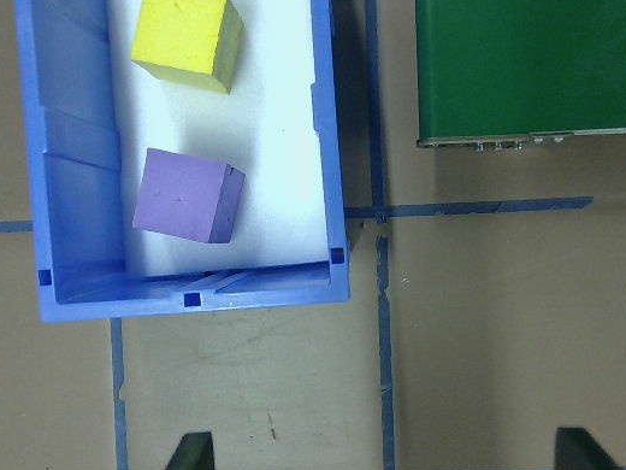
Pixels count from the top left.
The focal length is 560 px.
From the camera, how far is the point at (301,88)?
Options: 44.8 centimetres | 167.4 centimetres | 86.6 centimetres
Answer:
44.8 centimetres
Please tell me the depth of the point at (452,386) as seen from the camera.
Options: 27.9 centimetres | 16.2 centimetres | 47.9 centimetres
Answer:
47.9 centimetres
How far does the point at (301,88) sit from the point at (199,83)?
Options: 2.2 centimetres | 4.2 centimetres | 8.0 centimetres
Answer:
8.0 centimetres
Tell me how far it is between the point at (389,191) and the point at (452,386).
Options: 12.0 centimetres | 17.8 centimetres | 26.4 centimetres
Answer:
17.8 centimetres
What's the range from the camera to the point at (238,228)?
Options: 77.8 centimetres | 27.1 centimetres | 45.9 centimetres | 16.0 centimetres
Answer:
45.9 centimetres
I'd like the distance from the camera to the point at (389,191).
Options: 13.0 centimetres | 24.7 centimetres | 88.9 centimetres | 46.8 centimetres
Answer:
46.8 centimetres
